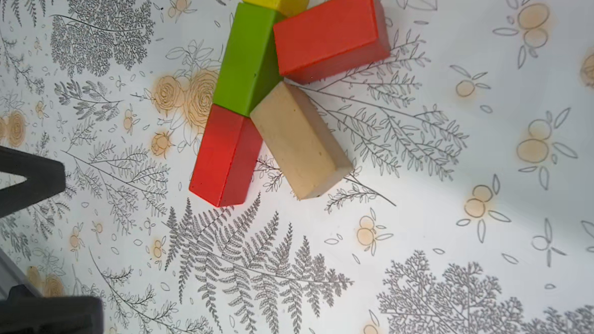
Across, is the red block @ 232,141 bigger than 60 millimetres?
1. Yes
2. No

2. No

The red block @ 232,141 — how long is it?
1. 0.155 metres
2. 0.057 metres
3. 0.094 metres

2. 0.057 metres

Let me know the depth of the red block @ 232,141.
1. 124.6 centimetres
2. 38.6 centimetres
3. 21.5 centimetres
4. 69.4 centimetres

3. 21.5 centimetres

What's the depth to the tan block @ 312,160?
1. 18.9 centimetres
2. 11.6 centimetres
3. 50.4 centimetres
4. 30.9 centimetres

1. 18.9 centimetres

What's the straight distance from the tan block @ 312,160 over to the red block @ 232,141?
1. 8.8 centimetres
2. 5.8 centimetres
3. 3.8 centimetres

2. 5.8 centimetres

